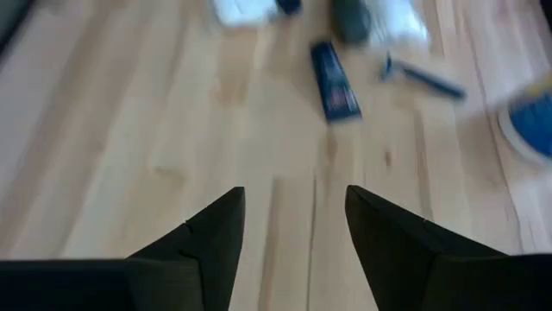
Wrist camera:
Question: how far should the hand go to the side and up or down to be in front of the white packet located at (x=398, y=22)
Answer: Right 156 mm / up 88 mm.

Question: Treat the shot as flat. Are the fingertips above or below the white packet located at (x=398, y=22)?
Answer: Below.

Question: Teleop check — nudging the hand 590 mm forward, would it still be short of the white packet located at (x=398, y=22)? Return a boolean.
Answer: False

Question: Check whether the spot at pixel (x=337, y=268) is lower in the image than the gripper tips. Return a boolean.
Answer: True.

